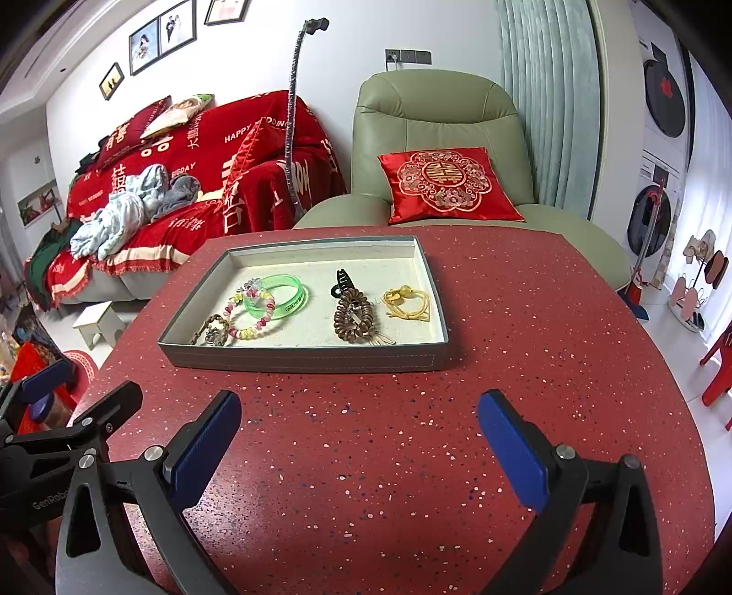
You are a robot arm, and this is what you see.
- Let me know the depth of the spot at column 182, row 202. Answer in inches.
- roughly 45.6 in
- I need to know which is nearer the camera, the spot at column 409, row 198 or the spot at column 359, row 320.
- the spot at column 359, row 320
- Depth check: which is nearer the camera, the spot at column 349, row 395 or the spot at column 461, row 97?
- the spot at column 349, row 395
- From where the camera stands, is the spot at column 189, row 219 or the spot at column 293, row 434 closer?
- the spot at column 293, row 434
